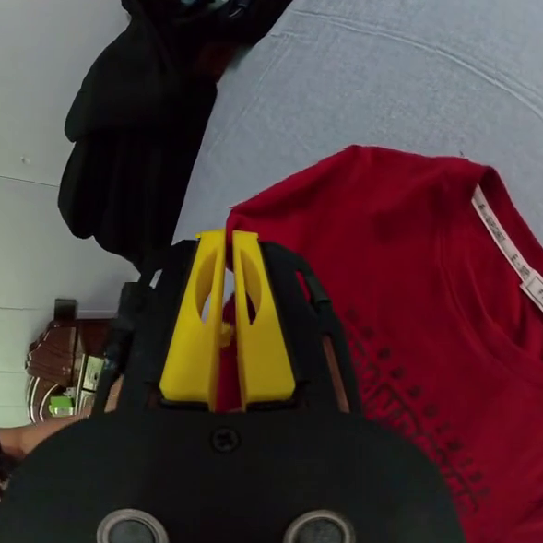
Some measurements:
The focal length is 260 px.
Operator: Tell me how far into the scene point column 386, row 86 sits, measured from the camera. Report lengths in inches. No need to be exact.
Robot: 9 inches
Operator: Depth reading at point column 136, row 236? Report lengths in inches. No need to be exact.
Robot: 18 inches
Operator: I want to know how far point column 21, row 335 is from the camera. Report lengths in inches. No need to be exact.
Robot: 32 inches
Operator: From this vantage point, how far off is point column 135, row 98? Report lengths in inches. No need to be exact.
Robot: 13 inches
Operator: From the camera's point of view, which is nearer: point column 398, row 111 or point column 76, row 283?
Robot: point column 398, row 111
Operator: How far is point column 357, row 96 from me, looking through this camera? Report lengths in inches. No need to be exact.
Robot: 10 inches
